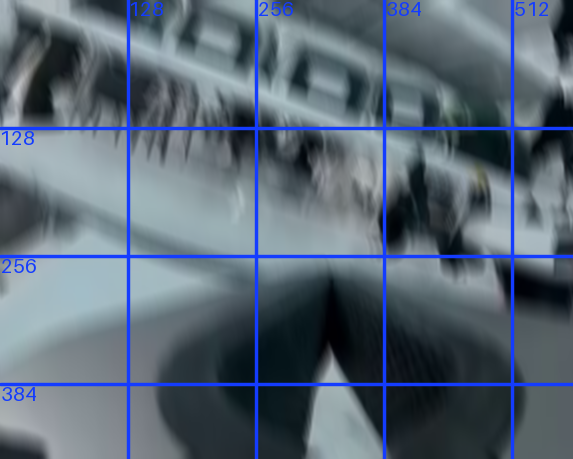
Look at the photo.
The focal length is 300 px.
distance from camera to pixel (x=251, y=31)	69 cm.
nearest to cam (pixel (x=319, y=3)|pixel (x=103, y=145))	Pixel (x=319, y=3).
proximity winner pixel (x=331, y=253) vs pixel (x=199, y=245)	Pixel (x=199, y=245).
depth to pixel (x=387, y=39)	96 cm.
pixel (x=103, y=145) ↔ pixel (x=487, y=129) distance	137 cm.
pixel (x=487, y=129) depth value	88 cm.
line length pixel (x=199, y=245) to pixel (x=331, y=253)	41 cm.
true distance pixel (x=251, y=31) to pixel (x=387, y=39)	60 cm.
